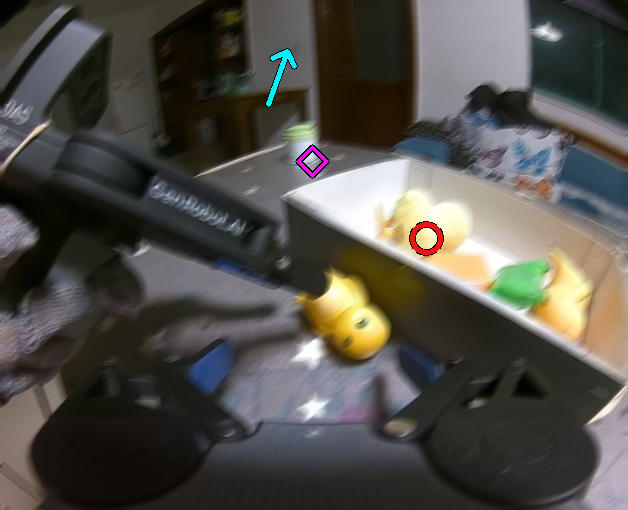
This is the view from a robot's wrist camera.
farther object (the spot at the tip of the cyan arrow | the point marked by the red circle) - The spot at the tip of the cyan arrow
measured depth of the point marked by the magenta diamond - 0.56 m
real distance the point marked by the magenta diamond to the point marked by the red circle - 0.39 m
